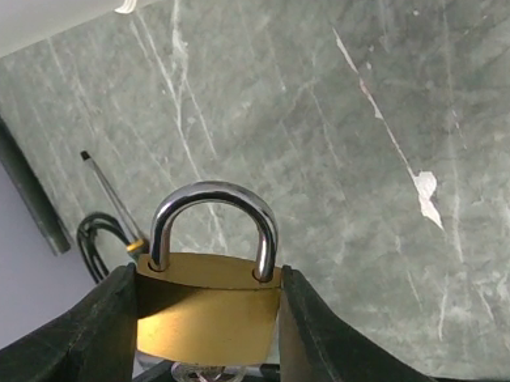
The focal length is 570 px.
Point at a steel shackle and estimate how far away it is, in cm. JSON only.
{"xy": [207, 194], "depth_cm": 14.2}
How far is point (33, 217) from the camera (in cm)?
67.5
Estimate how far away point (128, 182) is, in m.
0.510
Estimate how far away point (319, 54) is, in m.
0.288
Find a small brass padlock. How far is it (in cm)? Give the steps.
Position in the image: (207, 295)
Edges: (208, 182), (208, 364)
Apparent span = 364 - 182 = 182 px
Physical span ≈ 5.0 cm
Depth = focal length × physical span / apparent span = 570 × 5.0 / 182 = 15.7 cm
